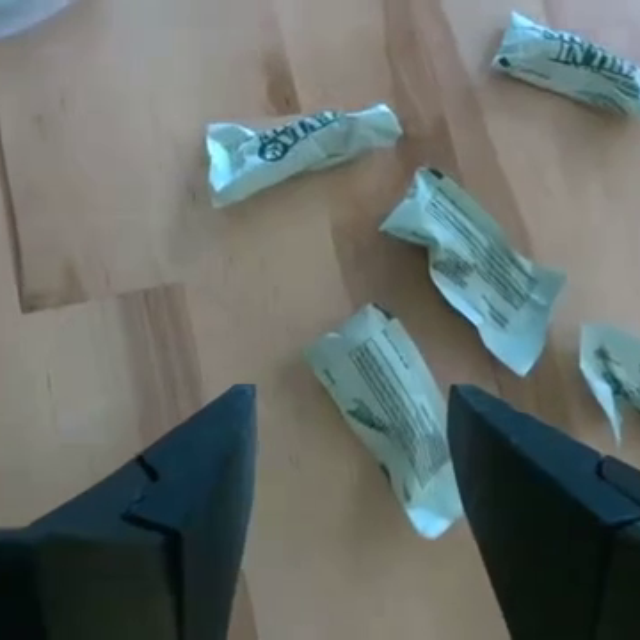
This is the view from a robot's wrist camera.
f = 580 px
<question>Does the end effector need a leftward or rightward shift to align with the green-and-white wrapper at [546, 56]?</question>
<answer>Right.</answer>
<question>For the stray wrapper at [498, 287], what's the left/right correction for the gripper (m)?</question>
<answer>0.043 meters to the right.</answer>
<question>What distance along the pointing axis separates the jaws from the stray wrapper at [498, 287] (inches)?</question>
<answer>2.5 inches.</answer>
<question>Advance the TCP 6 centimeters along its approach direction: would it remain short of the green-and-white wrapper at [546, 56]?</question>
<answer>Yes.</answer>
